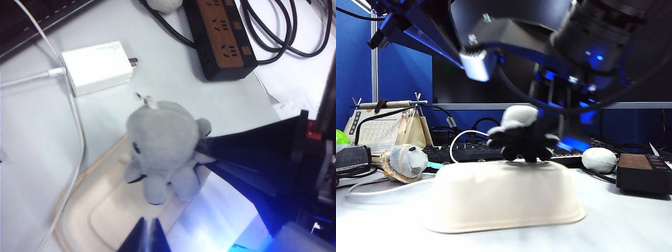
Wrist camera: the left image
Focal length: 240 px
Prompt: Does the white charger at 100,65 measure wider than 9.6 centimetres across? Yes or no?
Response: No

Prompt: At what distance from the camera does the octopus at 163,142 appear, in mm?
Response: 174 millimetres

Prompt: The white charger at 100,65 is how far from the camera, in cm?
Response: 26.5 centimetres

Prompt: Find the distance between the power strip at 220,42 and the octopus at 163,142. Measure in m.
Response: 0.210 metres

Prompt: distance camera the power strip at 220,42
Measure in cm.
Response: 32.7 centimetres

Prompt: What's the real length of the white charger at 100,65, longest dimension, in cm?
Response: 6.8 centimetres

